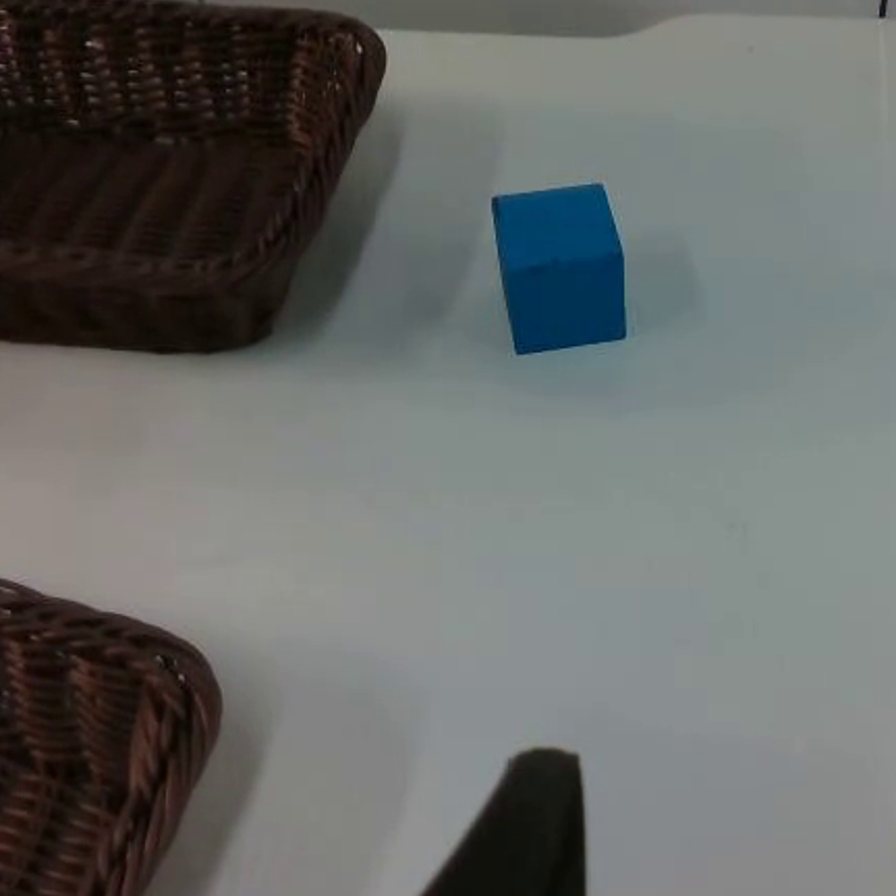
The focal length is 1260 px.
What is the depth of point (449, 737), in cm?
42.8
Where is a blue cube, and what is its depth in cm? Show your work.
Position in the image: (561, 270)
Edges: (551, 190), (574, 348)
Span in pixels = √((574 − 551)² + (348 − 190)²) = 160 px
Physical span ≈ 6.7 cm
Distance from the camera = focal length × physical span ÷ span in pixels = 1260 × 6.7 ÷ 160 = 52.8 cm
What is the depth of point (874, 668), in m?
0.444
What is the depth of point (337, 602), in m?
0.465
